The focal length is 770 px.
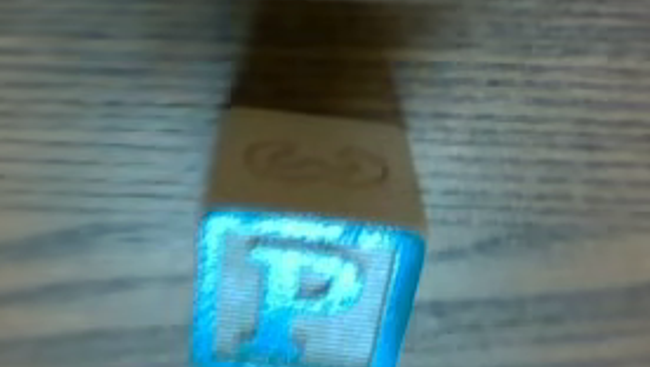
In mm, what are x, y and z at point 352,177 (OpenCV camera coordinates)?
(3, -1, 107)

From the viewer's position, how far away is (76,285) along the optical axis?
139 millimetres

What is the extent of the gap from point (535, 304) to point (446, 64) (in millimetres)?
50

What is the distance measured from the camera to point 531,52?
0.118 metres

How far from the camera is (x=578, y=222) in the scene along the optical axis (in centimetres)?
13.4

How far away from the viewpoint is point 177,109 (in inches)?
4.78

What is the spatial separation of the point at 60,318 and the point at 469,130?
8.4cm

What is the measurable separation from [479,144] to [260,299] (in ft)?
0.152

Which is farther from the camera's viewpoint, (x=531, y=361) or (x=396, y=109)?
(x=531, y=361)

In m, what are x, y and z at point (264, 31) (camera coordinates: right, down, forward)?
(-0.009, -0.023, 0.115)

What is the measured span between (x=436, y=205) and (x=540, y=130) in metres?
0.020

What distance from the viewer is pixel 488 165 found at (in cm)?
12.8

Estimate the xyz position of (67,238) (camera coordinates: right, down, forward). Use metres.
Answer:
(-0.047, 0.010, 0.134)

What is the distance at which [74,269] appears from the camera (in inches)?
5.41

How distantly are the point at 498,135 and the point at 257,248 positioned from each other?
1.88 inches

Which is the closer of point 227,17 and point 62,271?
point 227,17

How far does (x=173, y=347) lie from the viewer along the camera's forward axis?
0.147 meters

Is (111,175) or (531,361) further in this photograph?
(531,361)

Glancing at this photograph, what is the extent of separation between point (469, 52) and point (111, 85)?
0.055 m

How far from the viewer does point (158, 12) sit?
0.113 m

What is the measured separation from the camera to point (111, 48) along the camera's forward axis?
0.380 ft
